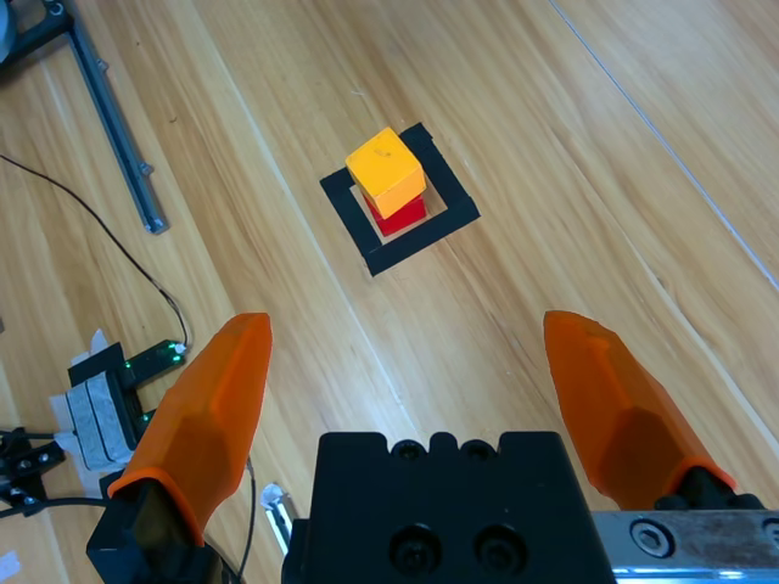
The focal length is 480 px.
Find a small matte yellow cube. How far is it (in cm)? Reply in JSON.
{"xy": [385, 169], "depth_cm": 32.6}
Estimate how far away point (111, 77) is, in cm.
48.0
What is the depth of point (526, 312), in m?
0.371
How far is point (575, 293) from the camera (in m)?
0.367
